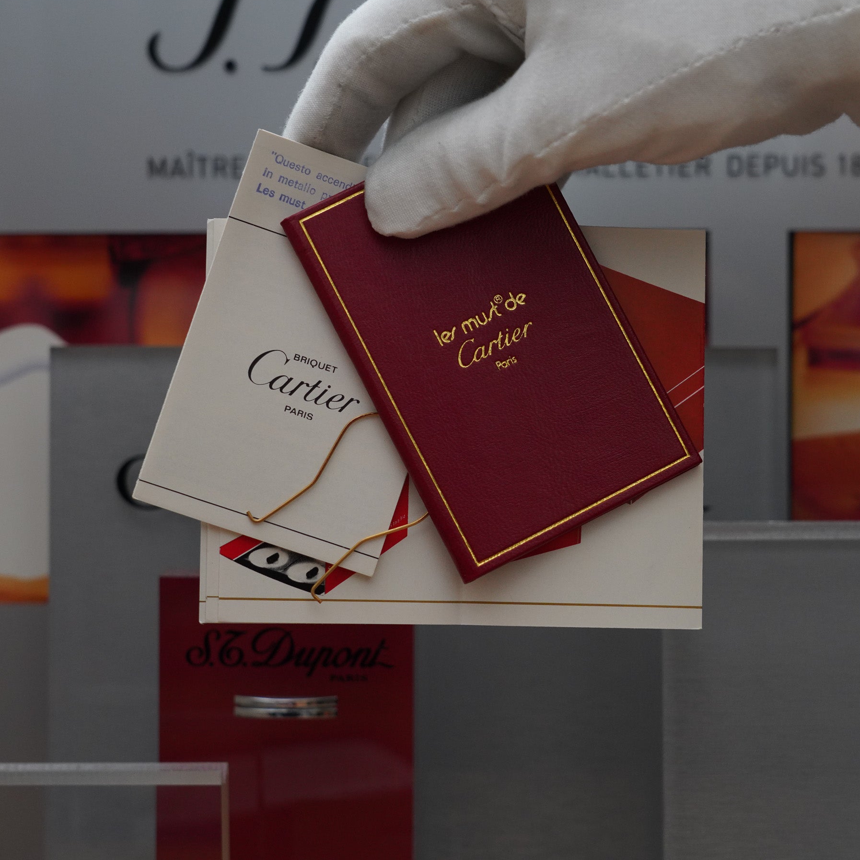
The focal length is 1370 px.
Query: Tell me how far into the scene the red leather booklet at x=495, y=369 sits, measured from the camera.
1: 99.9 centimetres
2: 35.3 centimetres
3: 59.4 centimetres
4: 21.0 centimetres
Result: 2
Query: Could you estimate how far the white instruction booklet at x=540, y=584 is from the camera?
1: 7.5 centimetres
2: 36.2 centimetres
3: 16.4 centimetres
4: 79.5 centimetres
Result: 2
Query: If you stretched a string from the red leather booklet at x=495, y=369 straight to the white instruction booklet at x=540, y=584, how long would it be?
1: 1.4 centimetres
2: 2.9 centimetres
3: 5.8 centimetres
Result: 3
